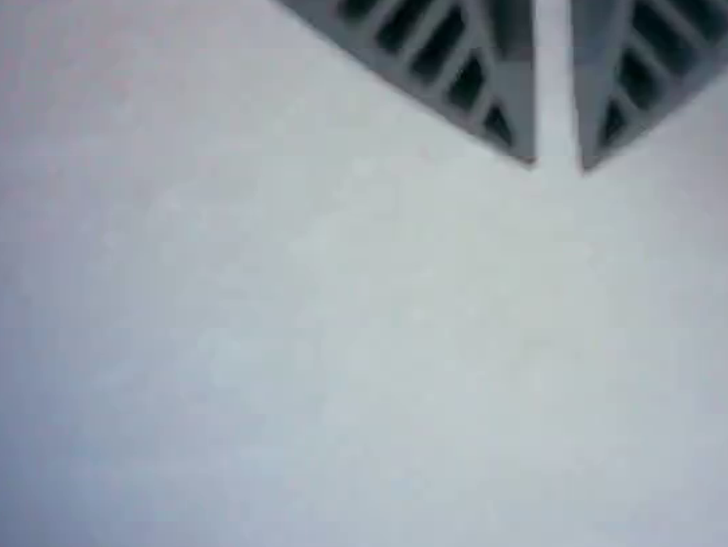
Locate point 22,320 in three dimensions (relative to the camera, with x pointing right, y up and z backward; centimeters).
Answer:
(-9.9, -1.4, -17.7)

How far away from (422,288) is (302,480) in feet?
0.217

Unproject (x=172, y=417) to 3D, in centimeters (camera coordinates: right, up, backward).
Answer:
(-5.3, -4.0, -16.8)

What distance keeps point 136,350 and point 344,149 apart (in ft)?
0.306

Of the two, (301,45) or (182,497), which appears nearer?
(182,497)

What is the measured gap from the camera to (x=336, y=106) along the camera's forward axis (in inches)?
8.50

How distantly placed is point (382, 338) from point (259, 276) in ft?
0.138

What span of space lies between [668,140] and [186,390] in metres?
0.182

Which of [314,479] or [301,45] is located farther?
[301,45]

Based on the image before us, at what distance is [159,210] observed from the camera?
19.4 centimetres

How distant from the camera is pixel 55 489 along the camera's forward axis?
0.521 feet

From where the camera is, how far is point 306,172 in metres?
0.203

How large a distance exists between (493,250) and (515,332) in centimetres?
2.8

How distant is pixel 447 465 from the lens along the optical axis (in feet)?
0.548

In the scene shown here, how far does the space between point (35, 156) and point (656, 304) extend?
0.204 metres

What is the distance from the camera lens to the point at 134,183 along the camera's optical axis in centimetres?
19.8

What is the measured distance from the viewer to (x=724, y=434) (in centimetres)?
17.5

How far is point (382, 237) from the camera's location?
0.640ft

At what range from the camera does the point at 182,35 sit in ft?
0.737

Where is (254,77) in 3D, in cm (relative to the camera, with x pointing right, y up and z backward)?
(-3.9, 7.0, -21.9)
